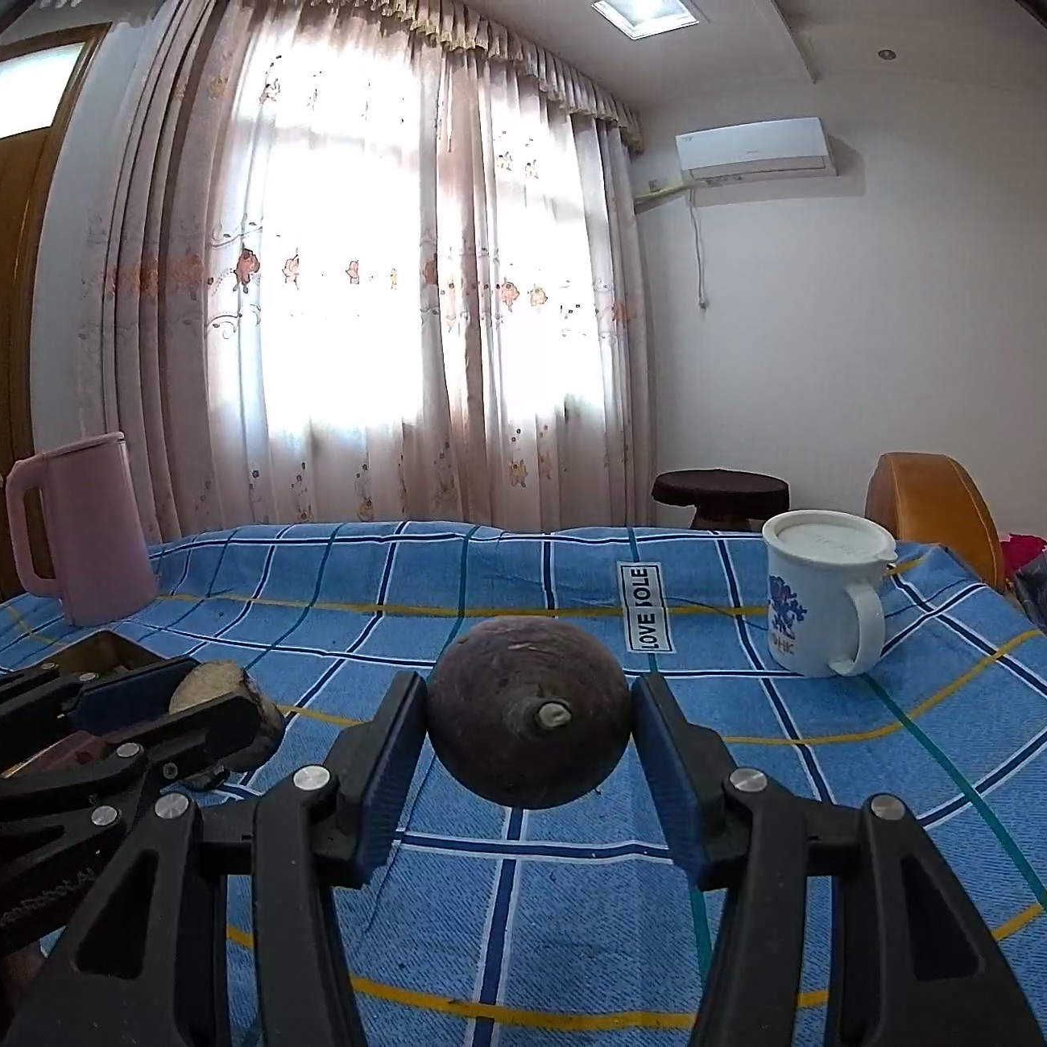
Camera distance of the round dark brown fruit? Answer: Along the camera's viewing axis, the round dark brown fruit is 0.097 m out.
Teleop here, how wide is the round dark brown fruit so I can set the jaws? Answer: Width-wise, the round dark brown fruit comes in at 0.047 m.
